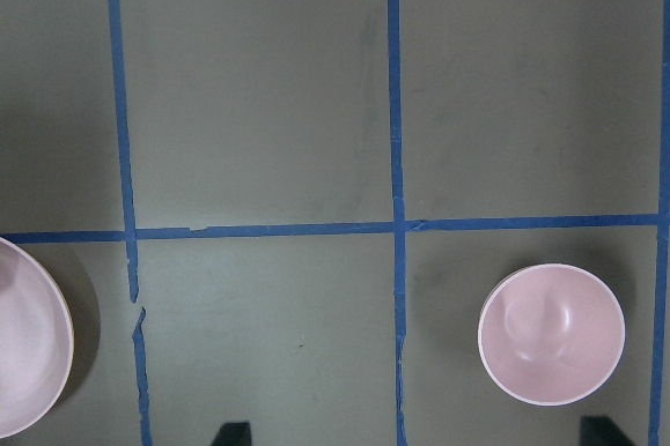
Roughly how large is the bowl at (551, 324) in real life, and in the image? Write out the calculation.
Actual size ~ 11.8 cm
Edge pixels: (478, 334), (624, 334)
Apparent size = 624 - 478 = 146 px
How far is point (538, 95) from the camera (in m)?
0.463
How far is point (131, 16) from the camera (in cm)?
45.9
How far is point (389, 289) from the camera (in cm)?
48.8
